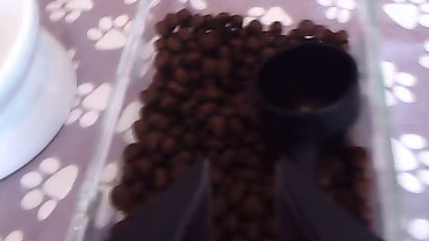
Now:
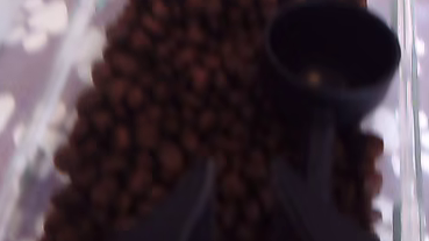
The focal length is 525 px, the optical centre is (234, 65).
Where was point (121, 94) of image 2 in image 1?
[156, 144]
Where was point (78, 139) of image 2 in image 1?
[127, 181]
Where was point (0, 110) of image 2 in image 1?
[66, 176]
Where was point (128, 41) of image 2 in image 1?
[158, 102]
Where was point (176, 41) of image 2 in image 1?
[197, 99]
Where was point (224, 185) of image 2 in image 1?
[245, 204]
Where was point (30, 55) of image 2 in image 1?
[85, 128]
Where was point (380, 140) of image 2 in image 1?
[367, 151]
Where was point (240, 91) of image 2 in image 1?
[252, 131]
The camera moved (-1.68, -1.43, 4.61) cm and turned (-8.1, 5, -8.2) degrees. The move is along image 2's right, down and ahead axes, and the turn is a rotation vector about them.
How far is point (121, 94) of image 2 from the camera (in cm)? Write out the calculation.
Match in image 1: (156, 144)
Lens distortion: small
Corrected for the turn = (156, 144) rotated by (8.1, -5, 8.2) degrees = (104, 55)
Shift in y = 55 − 94 = -39 px
Pixels from centre = 55 − 65 = -10 px
Depth = (focal length × move down − pixels from centre × move ahead) ÷ shift = (525 × (-1.43) − (-10) × 4.61) ÷ (-39) = (-750.75 − (-46.1)) ÷ (-39) = -704.65 ÷ (-39) = 18.1 cm
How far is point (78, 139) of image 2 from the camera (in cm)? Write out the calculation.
Match in image 1: (127, 181)
Lens distortion: small
Corrected for the turn = (127, 181) rotated by (8.1, -5, 8.2) degrees = (71, 87)
Shift in y = 87 − 139 = -52 px
Pixels from centre = 87 − 65 = 22 px
Depth = (focal length × move down − pixels from centre × move ahead) ÷ shift = (525 × (-1.43) − 22 × 4.61) ÷ (-52) = (-750.75 − 101.42) ÷ (-52) = -852.17 ÷ (-52) = 16.4 cm
